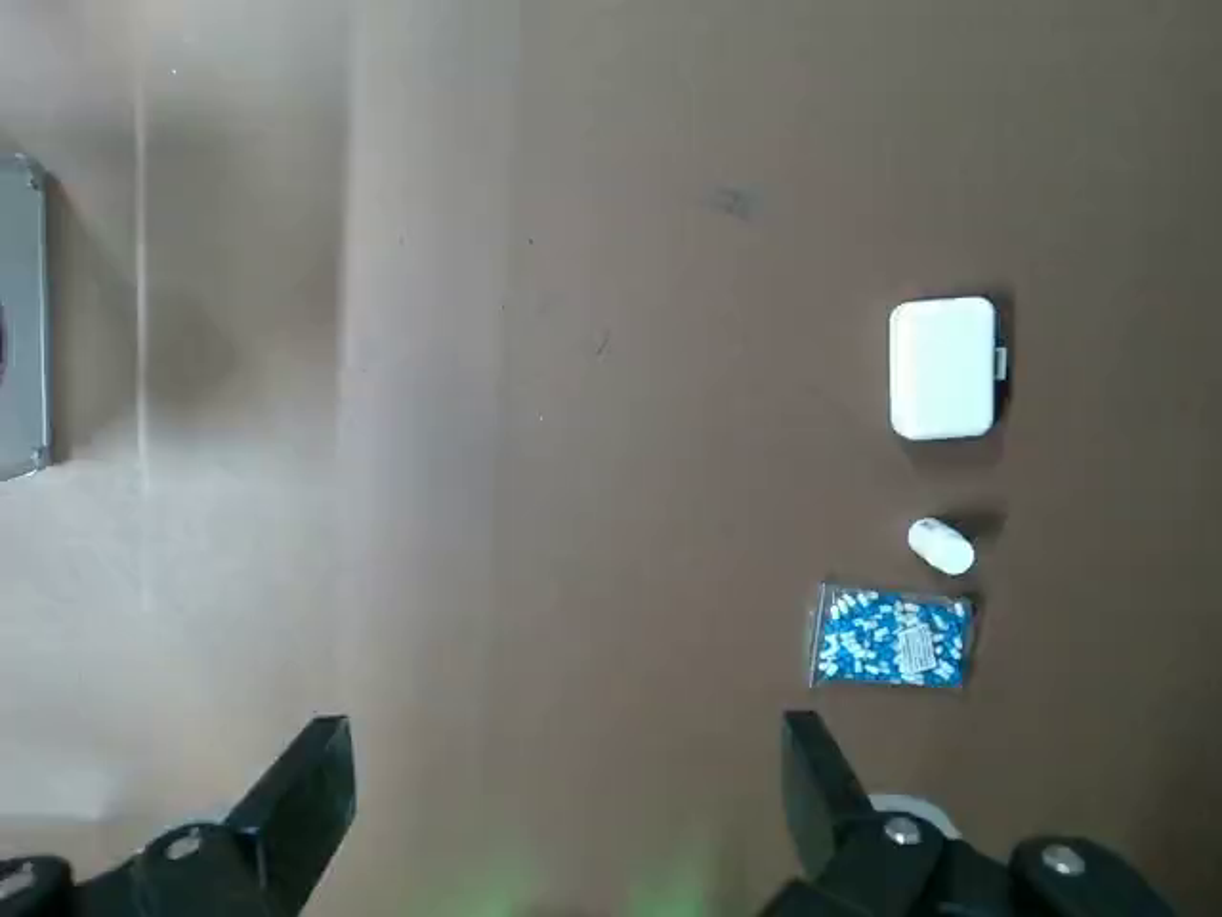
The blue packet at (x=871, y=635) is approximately 8 centimetres in width.
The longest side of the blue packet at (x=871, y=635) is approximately 14 centimetres.
